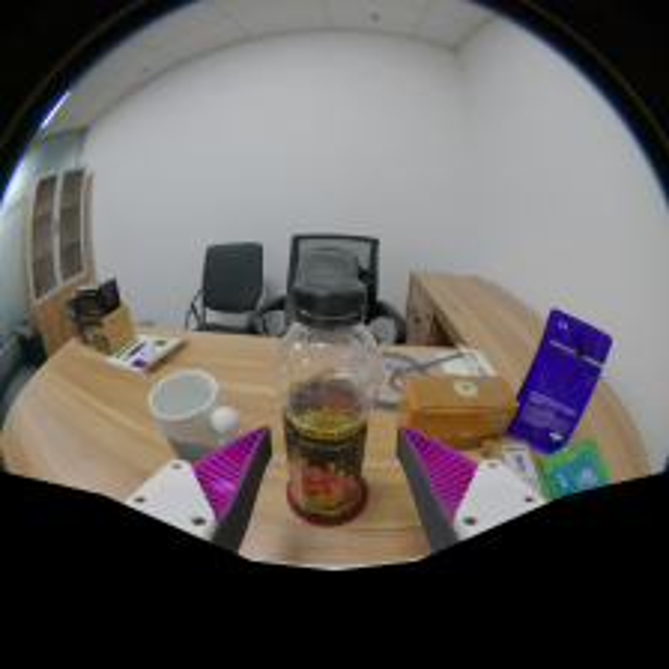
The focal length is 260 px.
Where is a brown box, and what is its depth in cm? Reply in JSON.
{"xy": [461, 413], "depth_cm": 26.7}
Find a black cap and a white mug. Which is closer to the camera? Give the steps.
Black cap: at (327, 300), depth ≈ 12.8 cm
White mug: at (186, 407), depth ≈ 28.7 cm
Compare the depths: 12.8 < 28.7
Answer: black cap
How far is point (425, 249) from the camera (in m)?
1.497
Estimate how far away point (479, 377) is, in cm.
31.6
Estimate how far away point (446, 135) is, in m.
1.158
